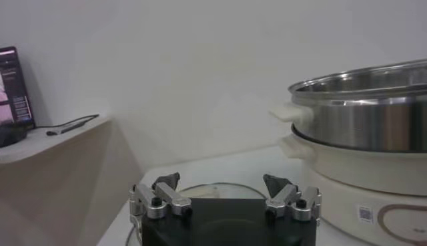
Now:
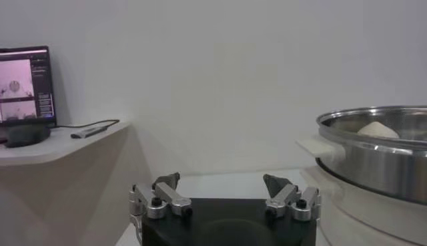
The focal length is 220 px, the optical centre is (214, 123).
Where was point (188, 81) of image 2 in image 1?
[164, 68]
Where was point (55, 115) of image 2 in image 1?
[32, 117]
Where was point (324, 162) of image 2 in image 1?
[297, 128]
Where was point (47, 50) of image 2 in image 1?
[14, 51]
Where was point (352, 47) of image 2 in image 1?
[325, 16]
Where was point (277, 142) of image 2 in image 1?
[261, 120]
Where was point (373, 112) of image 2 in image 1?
[344, 77]
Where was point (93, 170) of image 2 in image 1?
[81, 169]
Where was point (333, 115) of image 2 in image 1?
[305, 83]
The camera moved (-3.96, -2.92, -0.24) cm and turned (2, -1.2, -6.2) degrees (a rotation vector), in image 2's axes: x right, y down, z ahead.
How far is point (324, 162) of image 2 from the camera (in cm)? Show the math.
In image 1: (297, 128)
Lens distortion: small
Corrected for the turn = (297, 128) rotated by (-2, 1.2, 6.2) degrees = (301, 145)
Disparity in x = 301 - 324 = -23 px
Pixels from centre = 301 - 214 = 87 px
Depth = (focal length * move right - pixels from centre * move ahead) / disparity = (220 * (-3.96) - 87 * (-0.24)) / (-23) = (-871.2 - (-20.88)) / (-23) = -850.32 / (-23) = 37.0 cm
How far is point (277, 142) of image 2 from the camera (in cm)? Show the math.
In image 1: (261, 120)
Lens distortion: small
Corrected for the turn = (261, 120) rotated by (-2, 1.2, 6.2) degrees = (265, 133)
Disparity in x = 265 - 277 = -12 px
Pixels from centre = 265 - 214 = 51 px
Depth = (focal length * move right - pixels from centre * move ahead) / disparity = (220 * (-3.96) - 51 * (-0.24)) / (-12) = (-871.2 - (-12.24)) / (-12) = -858.96 / (-12) = 71.6 cm
